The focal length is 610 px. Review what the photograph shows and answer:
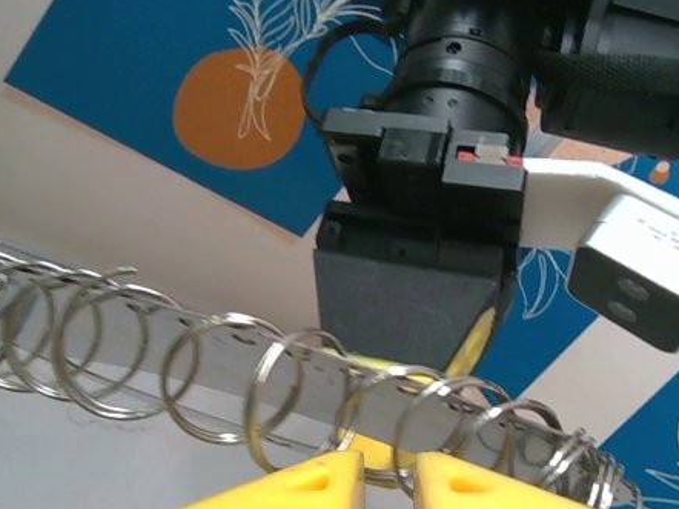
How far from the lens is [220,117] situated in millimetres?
733

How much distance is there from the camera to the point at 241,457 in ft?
2.007

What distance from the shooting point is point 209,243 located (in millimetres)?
836

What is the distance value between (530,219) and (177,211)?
2.142 ft

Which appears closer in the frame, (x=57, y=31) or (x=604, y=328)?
(x=57, y=31)

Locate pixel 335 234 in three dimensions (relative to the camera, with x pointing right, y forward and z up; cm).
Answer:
(-0.1, 20.3, 0.7)

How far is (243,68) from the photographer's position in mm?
708

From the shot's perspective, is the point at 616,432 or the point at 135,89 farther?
the point at 616,432

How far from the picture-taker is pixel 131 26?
2.089 ft

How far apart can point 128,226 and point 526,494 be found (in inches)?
29.92

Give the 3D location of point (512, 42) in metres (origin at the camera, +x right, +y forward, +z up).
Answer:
(0.067, 0.229, 0.082)

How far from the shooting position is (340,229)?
20.4 centimetres

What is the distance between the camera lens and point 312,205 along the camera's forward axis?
33.97 inches

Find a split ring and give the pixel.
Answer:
[295,388]

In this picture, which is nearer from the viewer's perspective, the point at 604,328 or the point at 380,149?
the point at 380,149

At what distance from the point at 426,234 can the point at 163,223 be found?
646 millimetres

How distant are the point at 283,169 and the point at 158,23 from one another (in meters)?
0.238

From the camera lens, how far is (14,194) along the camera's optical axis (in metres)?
0.698
